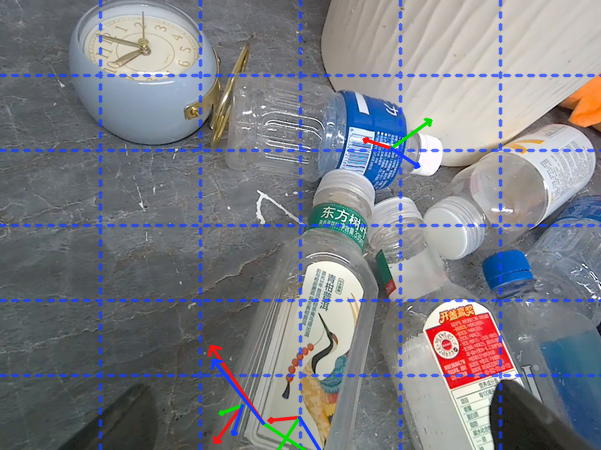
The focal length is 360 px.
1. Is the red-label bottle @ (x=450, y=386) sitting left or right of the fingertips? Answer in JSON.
{"value": "right"}
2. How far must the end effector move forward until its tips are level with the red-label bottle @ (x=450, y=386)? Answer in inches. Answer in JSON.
{"value_in": 2.3}
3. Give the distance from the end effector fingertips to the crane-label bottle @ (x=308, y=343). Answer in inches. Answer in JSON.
{"value_in": 2.7}
